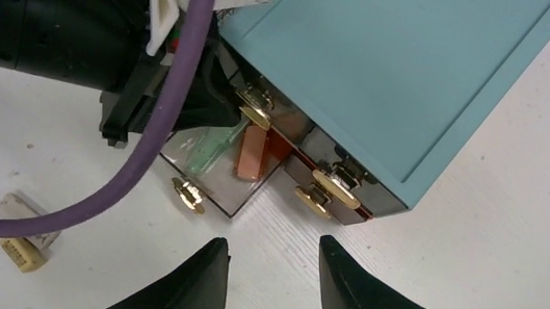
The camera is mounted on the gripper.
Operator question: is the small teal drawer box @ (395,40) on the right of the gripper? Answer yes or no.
Yes.
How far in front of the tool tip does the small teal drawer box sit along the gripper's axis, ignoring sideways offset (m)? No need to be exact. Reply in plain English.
0.17 m or so.
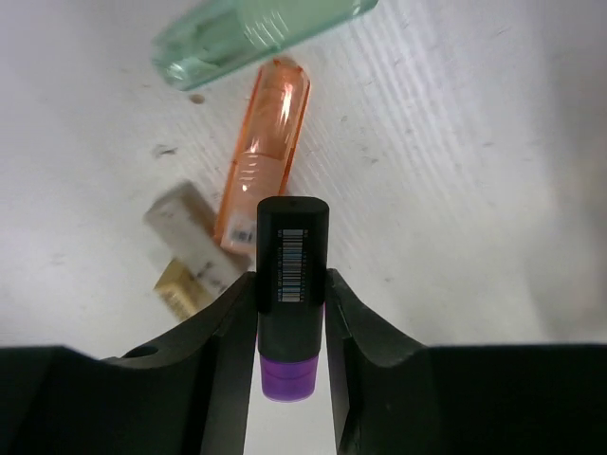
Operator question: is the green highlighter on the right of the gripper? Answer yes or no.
No.
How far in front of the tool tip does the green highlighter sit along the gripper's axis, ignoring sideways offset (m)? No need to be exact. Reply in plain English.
0.06 m or so.
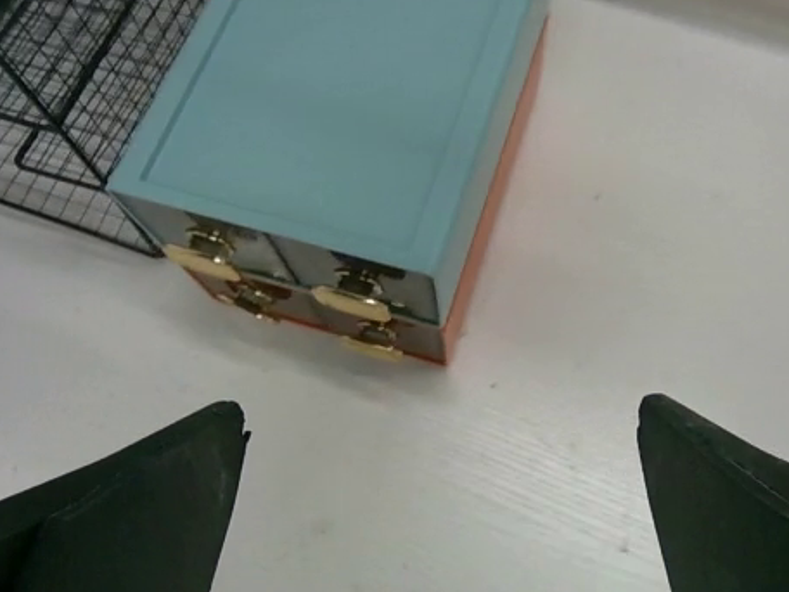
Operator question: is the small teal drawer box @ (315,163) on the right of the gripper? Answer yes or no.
No.
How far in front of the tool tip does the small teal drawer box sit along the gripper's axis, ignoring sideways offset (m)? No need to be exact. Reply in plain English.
0.18 m or so.
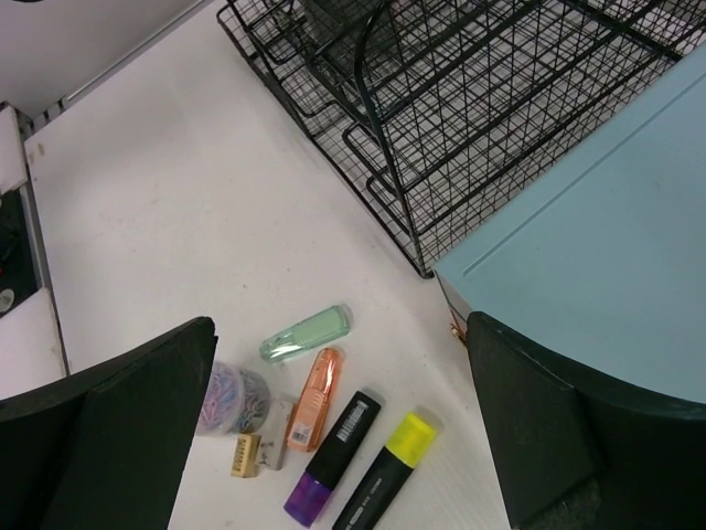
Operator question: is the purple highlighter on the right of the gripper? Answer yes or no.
No.
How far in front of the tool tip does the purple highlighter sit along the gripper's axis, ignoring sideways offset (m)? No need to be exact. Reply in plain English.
0.01 m or so.
